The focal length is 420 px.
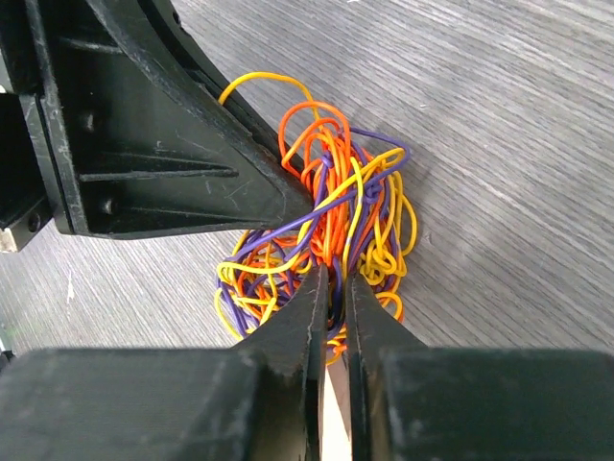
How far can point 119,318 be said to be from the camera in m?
0.286

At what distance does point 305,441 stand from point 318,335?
0.087 ft

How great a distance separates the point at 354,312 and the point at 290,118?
0.133m

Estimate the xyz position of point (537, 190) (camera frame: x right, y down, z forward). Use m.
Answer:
(0.082, -0.014, 0.139)

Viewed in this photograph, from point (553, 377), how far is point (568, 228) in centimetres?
12.4

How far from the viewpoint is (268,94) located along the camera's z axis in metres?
0.218

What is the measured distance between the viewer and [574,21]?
0.135 metres

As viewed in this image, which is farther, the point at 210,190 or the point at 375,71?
the point at 375,71

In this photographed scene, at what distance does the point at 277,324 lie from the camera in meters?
0.094

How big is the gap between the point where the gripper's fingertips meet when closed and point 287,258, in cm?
1.9

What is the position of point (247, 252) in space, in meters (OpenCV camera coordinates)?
(-0.023, 0.008, 0.166)

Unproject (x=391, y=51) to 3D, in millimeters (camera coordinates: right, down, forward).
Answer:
(37, -78, 177)

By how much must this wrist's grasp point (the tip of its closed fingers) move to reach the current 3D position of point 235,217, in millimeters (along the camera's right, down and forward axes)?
(-38, -22, 10)

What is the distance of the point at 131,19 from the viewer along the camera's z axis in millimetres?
116

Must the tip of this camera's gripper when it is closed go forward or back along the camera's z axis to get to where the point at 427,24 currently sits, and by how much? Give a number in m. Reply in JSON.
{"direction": "forward", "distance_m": 0.019}

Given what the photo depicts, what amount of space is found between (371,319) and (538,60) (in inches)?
4.57

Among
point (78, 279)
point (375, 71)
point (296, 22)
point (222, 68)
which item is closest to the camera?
point (375, 71)

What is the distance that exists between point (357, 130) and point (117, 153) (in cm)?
9.4

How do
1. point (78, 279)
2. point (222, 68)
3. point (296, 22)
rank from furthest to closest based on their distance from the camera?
point (78, 279)
point (222, 68)
point (296, 22)

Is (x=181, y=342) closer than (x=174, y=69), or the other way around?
(x=174, y=69)

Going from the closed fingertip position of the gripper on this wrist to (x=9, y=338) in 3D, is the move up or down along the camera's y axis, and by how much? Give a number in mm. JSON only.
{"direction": "down", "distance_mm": 77}

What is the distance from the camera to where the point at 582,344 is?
128mm

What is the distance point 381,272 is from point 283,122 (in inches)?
2.76

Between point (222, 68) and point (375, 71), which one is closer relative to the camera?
point (375, 71)

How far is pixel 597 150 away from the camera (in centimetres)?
12.9

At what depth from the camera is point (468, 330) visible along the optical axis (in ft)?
0.495

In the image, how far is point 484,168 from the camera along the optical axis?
0.494 ft
